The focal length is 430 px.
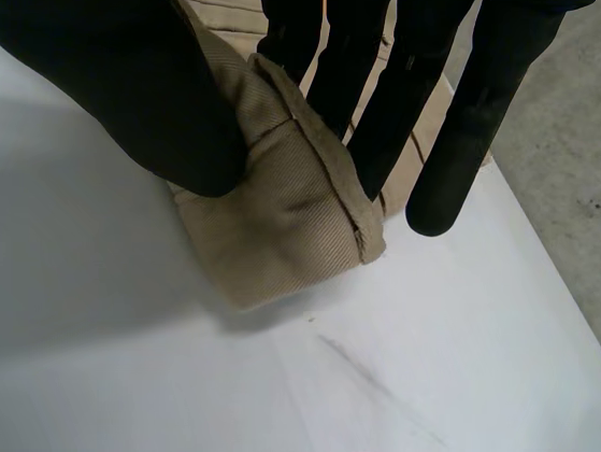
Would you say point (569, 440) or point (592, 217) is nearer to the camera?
point (569, 440)

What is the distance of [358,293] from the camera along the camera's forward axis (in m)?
0.185

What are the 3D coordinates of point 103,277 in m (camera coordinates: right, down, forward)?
(-0.050, 0.013, 0.107)

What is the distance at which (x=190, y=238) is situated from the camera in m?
0.131

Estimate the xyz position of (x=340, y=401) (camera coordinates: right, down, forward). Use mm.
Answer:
(14, 61, 147)

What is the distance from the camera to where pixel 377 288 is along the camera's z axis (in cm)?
19.7

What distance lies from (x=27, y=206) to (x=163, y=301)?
4.1 cm

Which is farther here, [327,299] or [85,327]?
[327,299]

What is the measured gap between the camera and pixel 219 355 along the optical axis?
0.121m

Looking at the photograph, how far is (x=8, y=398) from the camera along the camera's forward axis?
0.084 meters

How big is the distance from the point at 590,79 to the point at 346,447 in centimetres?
57.4

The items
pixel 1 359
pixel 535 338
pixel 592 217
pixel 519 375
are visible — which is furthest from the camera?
pixel 592 217

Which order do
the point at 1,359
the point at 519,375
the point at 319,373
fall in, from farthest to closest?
the point at 519,375
the point at 319,373
the point at 1,359

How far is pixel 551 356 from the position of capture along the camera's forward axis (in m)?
0.340

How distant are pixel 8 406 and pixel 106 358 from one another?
0.069 feet

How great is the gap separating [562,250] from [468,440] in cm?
45.0

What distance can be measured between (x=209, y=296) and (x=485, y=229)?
319 mm

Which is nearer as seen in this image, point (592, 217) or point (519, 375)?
point (519, 375)

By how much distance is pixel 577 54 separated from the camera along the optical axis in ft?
1.727

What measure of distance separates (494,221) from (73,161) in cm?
39.8

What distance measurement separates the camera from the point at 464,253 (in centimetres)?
30.7

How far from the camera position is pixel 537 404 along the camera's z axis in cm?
26.9

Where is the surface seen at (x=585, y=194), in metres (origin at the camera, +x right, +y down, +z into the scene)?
(0.359, -0.040, 0.530)
